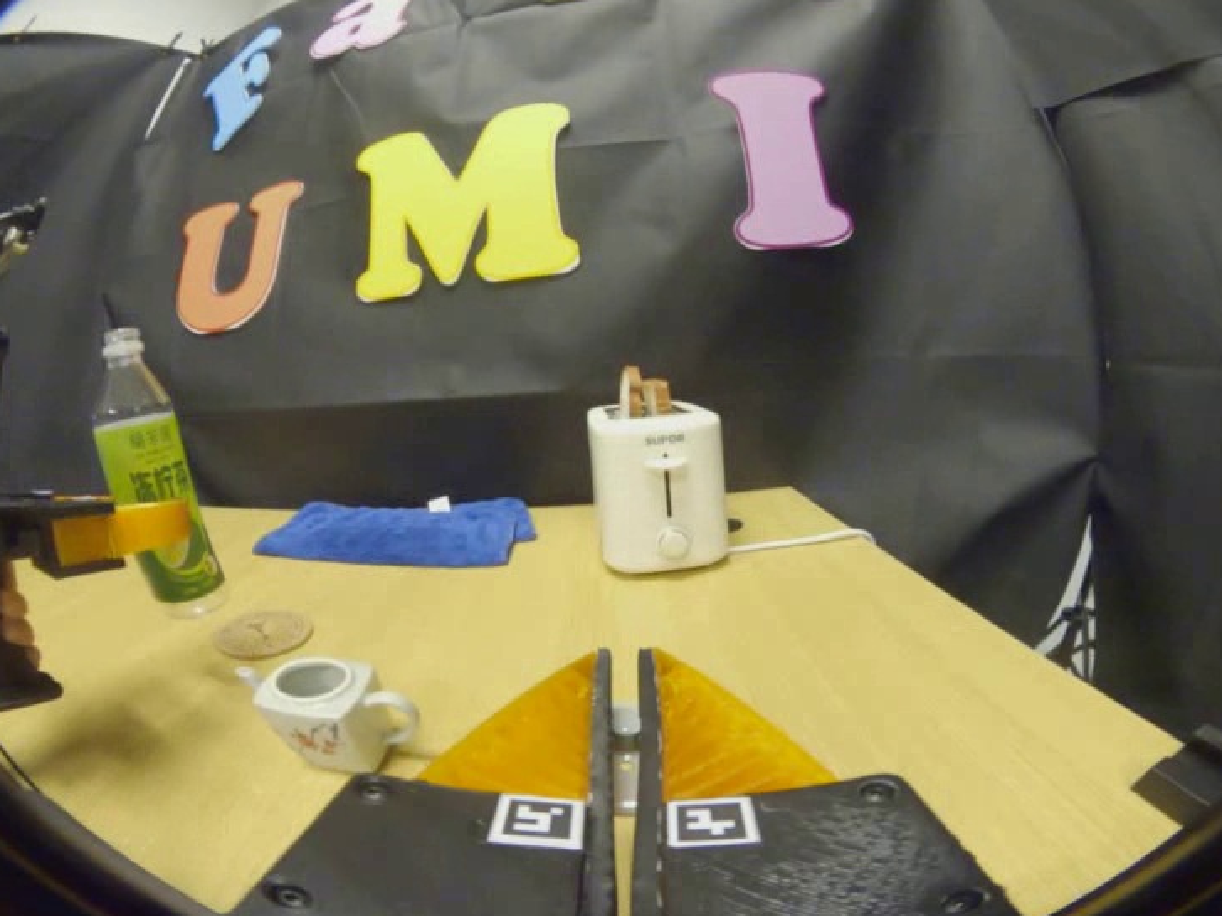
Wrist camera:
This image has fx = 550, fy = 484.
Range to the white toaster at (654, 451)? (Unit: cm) 50.8 centimetres
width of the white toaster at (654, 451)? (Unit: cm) 12.4 centimetres
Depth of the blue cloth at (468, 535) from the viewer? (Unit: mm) 662 millimetres
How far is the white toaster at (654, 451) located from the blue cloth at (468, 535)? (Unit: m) 0.294 metres
